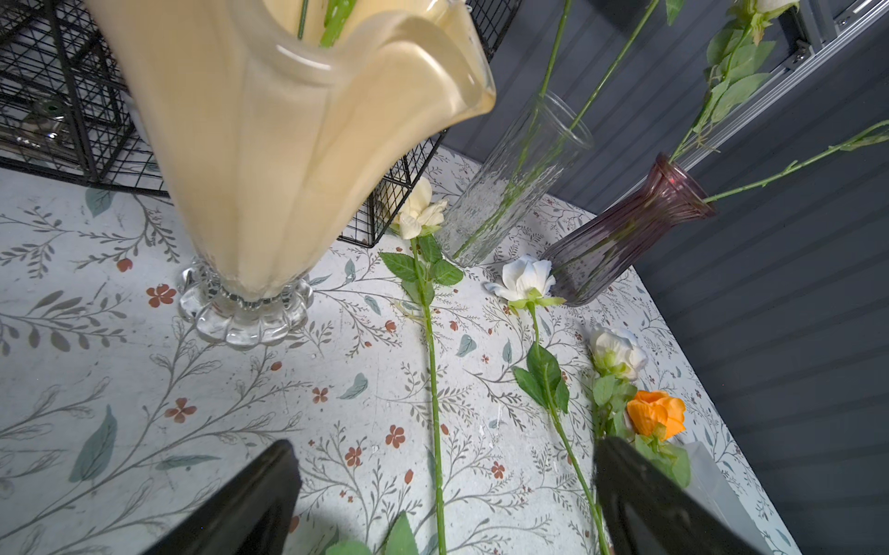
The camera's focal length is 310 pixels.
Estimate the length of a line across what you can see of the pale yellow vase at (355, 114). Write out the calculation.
Real size ~ 13.9 cm
Edges: (162, 176), (491, 71)
Size in the image = sqrt((491 - 162)**2 + (176 - 71)**2) = 345 px
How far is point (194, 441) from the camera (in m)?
0.19
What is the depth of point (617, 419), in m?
0.37
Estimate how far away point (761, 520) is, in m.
0.46
